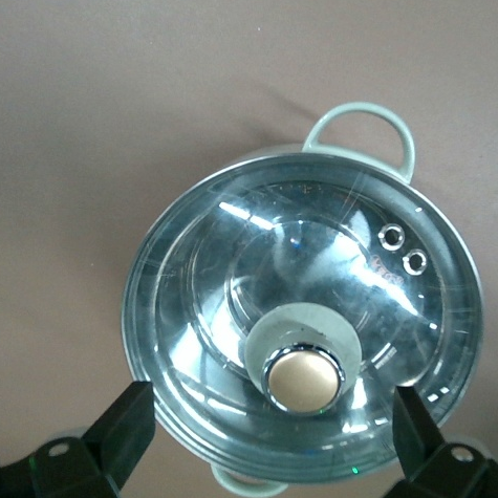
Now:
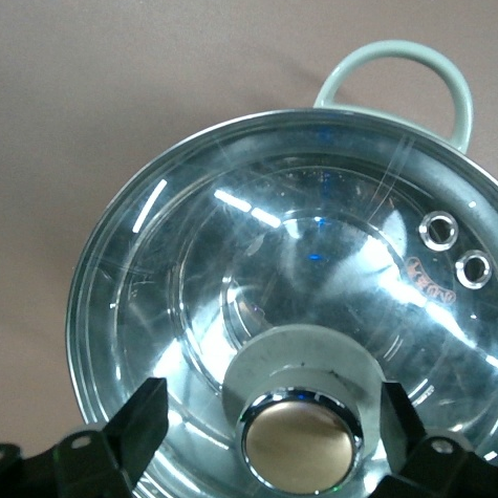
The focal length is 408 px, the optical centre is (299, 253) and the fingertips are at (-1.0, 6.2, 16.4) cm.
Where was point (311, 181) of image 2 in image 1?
[297, 193]
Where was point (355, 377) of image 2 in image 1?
[338, 337]
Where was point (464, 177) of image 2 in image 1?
[410, 198]
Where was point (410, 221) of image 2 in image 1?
[372, 221]
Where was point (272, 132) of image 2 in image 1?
[274, 167]
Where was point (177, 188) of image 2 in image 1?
[204, 206]
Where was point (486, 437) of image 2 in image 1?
[429, 380]
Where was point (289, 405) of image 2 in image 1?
[296, 354]
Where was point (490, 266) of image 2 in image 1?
[426, 259]
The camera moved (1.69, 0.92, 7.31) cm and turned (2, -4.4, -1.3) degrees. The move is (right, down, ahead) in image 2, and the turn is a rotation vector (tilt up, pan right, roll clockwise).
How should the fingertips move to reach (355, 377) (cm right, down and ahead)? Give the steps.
In image 1: (338, 337)
Lens distortion: small
With the camera's turn undone = (338, 337) rotated by (-2, 4.4, 1.3) degrees = (368, 354)
Shift in y = 354 - 377 = -23 px
Pixels from centre = 354 - 253 = 101 px
Depth = (focal length * move down - pixels from centre * move ahead) / shift = (408 * 0.92 - 101 * 7.31) / (-23) = (375.36 - 738.31) / (-23) = -362.95 / (-23) = 15.8 cm
Right of the camera = (x - centre x) * depth / focal length = (355 - 299) * 15.8 / 408 = 2.2 cm
Down from the camera = (y - centre y) * depth / focal length = (377 - 253) * 15.8 / 408 = 4.8 cm
Offset = (right, down, depth) - fingertips = (2.2, 4.8, 15.8) - (-1.0, 6.2, 16.4) = (3.2, -1.4, -0.6) cm
Between the fingers? maybe
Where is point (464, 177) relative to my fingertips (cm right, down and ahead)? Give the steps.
In image 1: (410, 198)
Lens distortion: small
With the camera's turn undone = (410, 198) rotated by (-2, 4.4, 1.3) degrees = (445, 214)
Shift in y = 214 - 177 = 37 px
Pixels from centre = 214 - 253 = -39 px
Depth = (focal length * move down - pixels from centre * move ahead) / shift = (408 * 0.92 - (-39) * 7.31) / 37 = (375.36 - (-285.09)) / 37 = 660.45 / 37 = 17.9 cm
Right of the camera = (x - centre x) * depth / focal length = (464 - 299) * 17.9 / 408 = 7.2 cm
Down from the camera = (y - centre y) * depth / focal length = (177 - 253) * 17.9 / 408 = -3.3 cm
Offset = (right, down, depth) - fingertips = (7.2, -3.3, 17.9) - (-1.0, 6.2, 16.4) = (8.2, -9.5, 1.5) cm
Between the fingers? no
